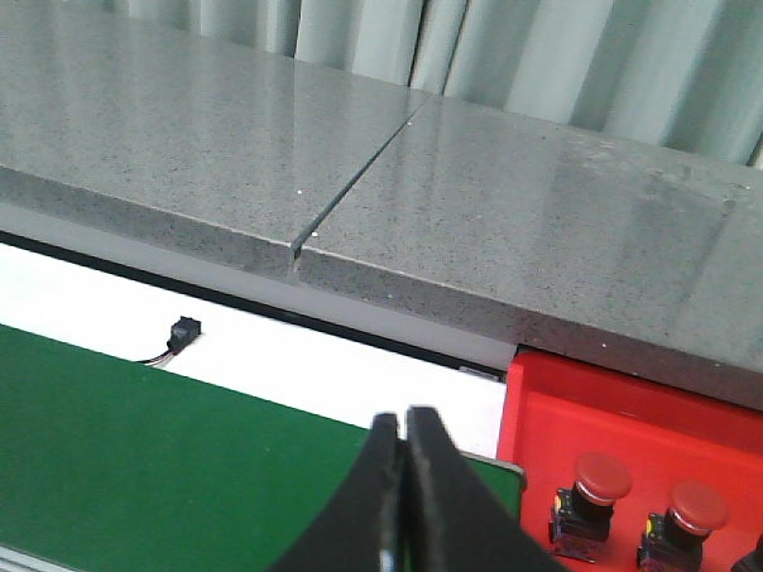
Where do I need to move, side to side and up and down, to be pointing at the round red button cap at pixel x=601, y=474?
A: right by 13.0 cm, down by 19.2 cm
B: left by 13.0 cm, up by 19.2 cm
C: left by 13.0 cm, down by 19.2 cm
D: right by 13.0 cm, up by 19.2 cm
A
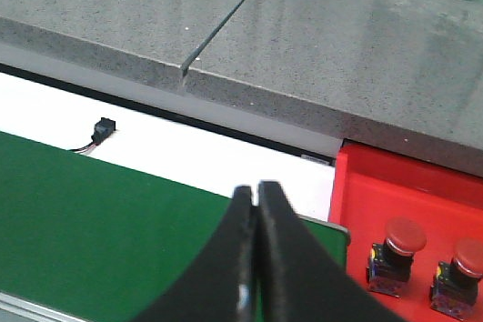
Where do I need to move, side to side and up and down, to be pointing at the round red button cap at pixel x=473, y=256?
A: left by 19.4 cm, down by 20.8 cm
B: right by 19.4 cm, down by 20.8 cm
C: right by 19.4 cm, up by 20.8 cm
D: left by 19.4 cm, up by 20.8 cm
B
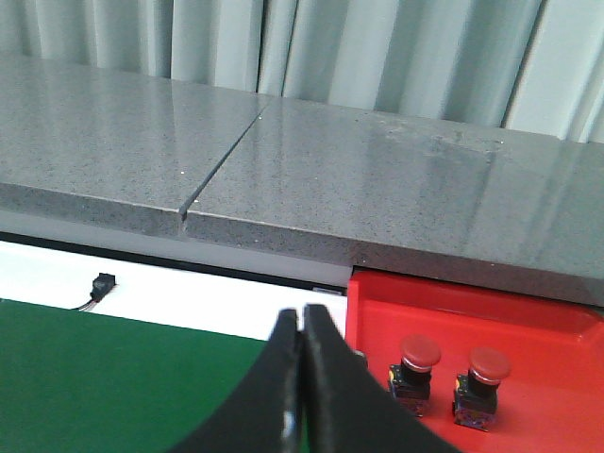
Where do I need to move, side to side and up and down, to be pointing at the red button at pixel x=420, y=349?
A: left by 10.7 cm, down by 19.6 cm
B: left by 10.7 cm, up by 19.6 cm
C: right by 10.7 cm, down by 19.6 cm
D: right by 10.7 cm, up by 19.6 cm
C
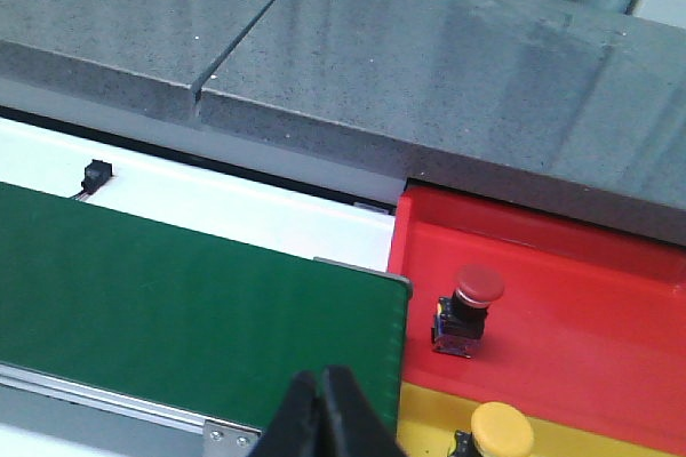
Where do I need to move, side to side and up and down, to be pointing at the yellow button?
A: right by 10.6 cm, down by 14.3 cm
B: left by 10.6 cm, up by 14.3 cm
C: left by 10.6 cm, down by 14.3 cm
D: right by 10.6 cm, up by 14.3 cm
A
